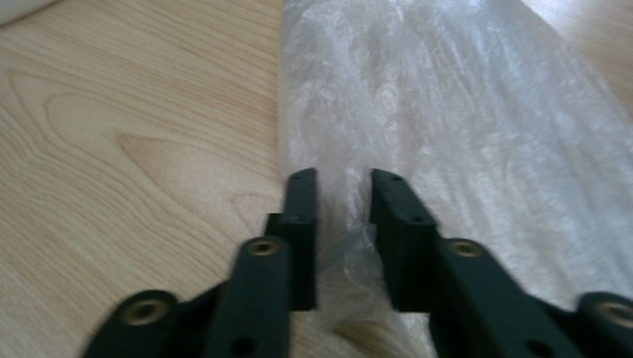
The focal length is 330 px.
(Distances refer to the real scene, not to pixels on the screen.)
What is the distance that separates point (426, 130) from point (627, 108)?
10.3 centimetres

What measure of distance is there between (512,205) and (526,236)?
0.033 ft

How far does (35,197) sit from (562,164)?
18.5 cm

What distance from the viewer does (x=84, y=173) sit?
0.399 ft

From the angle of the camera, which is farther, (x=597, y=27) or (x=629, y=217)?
(x=597, y=27)

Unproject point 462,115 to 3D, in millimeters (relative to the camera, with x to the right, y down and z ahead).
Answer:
(58, -25, 128)

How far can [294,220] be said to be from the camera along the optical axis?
73mm

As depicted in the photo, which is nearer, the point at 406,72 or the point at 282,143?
the point at 282,143

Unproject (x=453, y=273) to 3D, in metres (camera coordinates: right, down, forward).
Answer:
(0.026, 0.018, 0.062)

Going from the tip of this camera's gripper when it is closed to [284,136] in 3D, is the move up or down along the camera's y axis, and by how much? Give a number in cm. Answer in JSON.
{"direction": "up", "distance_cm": 2.2}

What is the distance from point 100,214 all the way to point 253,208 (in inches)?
2.09

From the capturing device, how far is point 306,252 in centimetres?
7.3

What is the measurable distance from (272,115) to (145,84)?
0.207ft

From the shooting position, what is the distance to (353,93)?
5.31 inches

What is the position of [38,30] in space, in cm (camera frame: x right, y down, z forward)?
(-14.2, -7.6, 16.5)

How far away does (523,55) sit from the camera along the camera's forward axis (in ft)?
0.524

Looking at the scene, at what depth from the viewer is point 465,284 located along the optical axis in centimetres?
5.9

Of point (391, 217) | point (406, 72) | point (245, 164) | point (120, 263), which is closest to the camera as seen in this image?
point (391, 217)

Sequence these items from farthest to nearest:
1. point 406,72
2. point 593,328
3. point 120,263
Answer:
point 406,72
point 120,263
point 593,328

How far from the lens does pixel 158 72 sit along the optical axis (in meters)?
0.152

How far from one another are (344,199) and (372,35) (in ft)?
0.350

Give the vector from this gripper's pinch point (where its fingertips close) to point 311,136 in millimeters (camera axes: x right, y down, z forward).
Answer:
(-10, -22, 6)

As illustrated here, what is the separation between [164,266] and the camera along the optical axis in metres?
0.104

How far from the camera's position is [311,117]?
0.410 ft

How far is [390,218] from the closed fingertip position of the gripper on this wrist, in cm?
3.4

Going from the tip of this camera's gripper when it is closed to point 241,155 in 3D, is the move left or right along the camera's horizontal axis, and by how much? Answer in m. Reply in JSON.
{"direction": "left", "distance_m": 0.038}

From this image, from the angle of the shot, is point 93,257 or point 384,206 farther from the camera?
point 93,257
